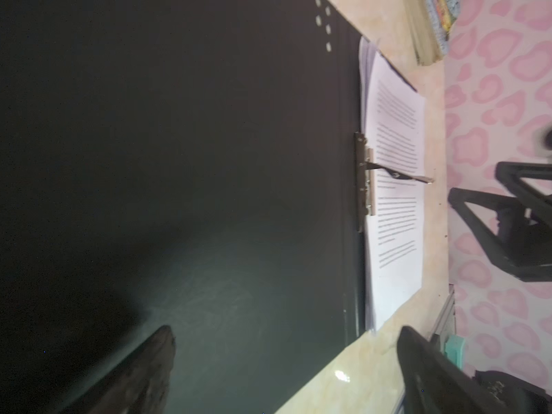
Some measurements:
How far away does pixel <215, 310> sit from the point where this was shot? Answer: 13.4 cm.
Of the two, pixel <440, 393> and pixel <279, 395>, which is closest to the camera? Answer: Pixel <440, 393>.
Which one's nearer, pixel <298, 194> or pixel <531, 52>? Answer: Pixel <298, 194>.
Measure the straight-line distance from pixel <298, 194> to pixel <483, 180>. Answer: 63.7 cm.
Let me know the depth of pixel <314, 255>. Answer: 19.5 cm.
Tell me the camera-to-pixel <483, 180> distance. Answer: 56.3 cm.
